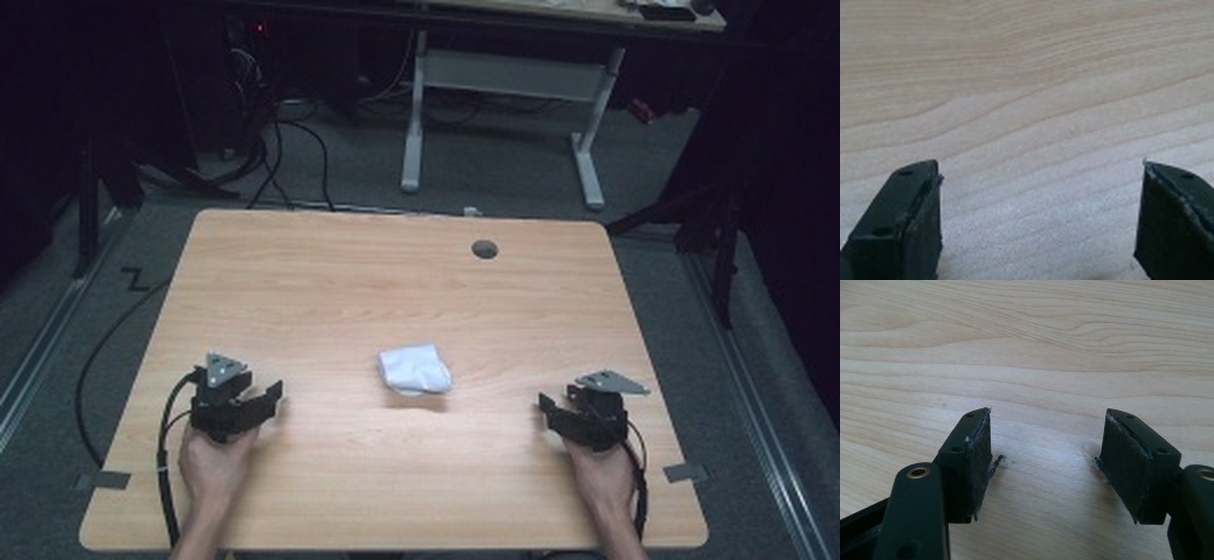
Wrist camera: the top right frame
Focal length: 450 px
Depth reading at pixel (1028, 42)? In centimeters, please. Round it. Approximately 16cm.
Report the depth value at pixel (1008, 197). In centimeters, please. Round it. Approximately 12cm.
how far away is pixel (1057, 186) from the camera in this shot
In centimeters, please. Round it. Approximately 13cm.
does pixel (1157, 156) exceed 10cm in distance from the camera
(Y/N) Y.
